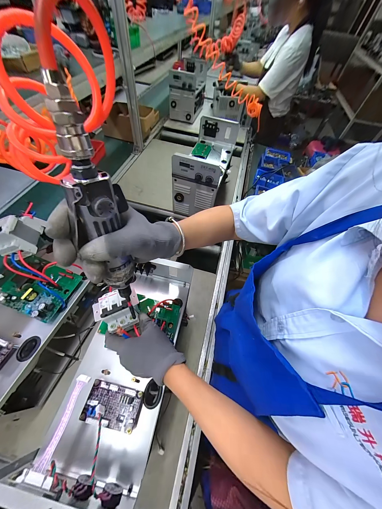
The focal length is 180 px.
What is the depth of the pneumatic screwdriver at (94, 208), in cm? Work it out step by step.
Edges: (43, 70), (135, 317)
Physical size parallel to the image plane ~ 27.8 cm
Size in pixels = sqrt((135 - 43)**2 + (317 - 70)**2) = 264 px
Depth = focal length * physical size / size in pixels = 180 * 27.8 / 264 = 19.0 cm
